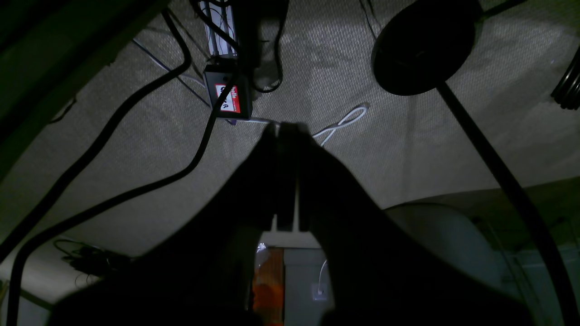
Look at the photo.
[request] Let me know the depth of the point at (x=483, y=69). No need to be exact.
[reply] Its depth is about 51 cm.
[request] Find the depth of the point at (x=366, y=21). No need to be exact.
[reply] Somewhere near 46 cm.
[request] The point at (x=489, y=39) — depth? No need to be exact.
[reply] Roughly 47 cm from the viewpoint.
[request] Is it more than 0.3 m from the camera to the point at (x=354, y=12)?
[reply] Yes.
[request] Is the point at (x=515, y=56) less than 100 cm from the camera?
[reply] Yes.
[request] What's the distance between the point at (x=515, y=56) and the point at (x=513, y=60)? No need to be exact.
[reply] Best guess: 1 cm.
